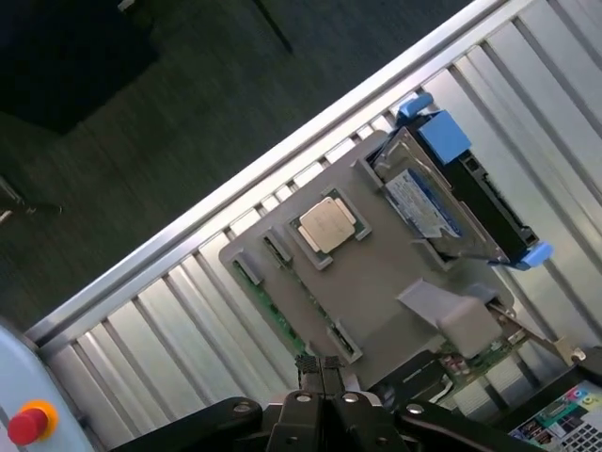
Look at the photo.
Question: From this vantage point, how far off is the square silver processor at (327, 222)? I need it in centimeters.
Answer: 35.2 cm

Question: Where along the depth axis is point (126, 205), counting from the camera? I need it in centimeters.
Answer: 124.1 cm

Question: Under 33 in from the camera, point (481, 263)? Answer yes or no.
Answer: Yes

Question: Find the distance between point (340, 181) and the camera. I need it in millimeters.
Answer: 367 mm

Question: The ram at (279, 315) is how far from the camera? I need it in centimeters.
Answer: 35.5 cm

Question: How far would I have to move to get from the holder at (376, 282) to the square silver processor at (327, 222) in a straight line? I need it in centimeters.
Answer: 7.6 cm

